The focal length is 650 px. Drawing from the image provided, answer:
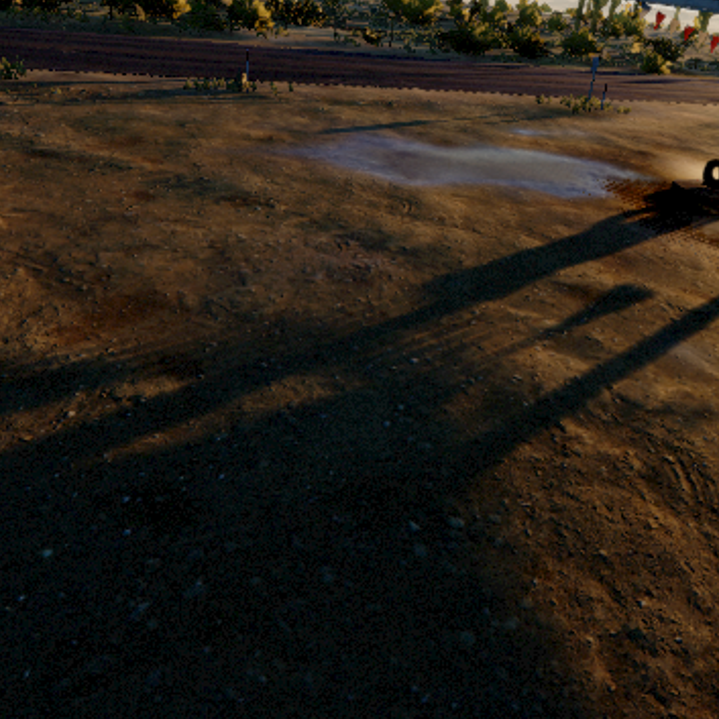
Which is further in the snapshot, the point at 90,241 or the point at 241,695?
the point at 90,241

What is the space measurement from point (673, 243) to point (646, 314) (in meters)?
3.34

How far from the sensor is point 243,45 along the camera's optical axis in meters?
26.5

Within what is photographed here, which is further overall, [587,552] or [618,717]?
[587,552]

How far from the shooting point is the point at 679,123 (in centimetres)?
2078

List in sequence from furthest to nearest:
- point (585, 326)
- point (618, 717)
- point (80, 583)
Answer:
point (585, 326), point (80, 583), point (618, 717)

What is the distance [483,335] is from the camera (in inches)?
307

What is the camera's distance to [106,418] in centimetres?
642

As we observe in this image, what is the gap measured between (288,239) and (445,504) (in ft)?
18.3

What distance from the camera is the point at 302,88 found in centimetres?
1960

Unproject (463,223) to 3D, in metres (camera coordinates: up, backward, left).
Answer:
(2.37, -10.97, -1.80)

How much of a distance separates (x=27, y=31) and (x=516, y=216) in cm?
2163

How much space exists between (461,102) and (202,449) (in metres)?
17.3

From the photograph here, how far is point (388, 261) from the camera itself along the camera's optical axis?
9.38 metres

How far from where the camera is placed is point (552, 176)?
1404 cm

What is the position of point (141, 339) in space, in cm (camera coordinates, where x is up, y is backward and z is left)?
(29, -757, 229)

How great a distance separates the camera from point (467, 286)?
8885 millimetres

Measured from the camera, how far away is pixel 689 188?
44.3ft

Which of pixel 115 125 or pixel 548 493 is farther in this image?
pixel 115 125

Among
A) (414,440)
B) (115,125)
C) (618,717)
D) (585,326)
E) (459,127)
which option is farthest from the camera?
(459,127)

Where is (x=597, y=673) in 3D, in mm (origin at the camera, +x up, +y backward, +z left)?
(-1985, -4389, -1556)

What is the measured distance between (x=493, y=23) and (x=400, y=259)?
4777 cm

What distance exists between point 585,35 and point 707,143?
20.4 m
